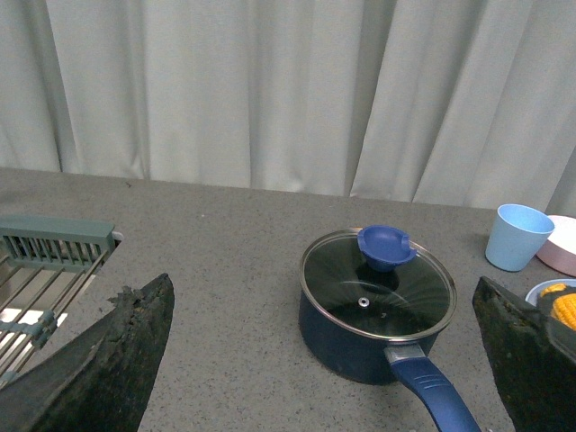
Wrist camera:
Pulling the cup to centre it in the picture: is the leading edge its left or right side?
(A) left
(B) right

A

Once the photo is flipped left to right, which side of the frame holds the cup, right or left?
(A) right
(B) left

B

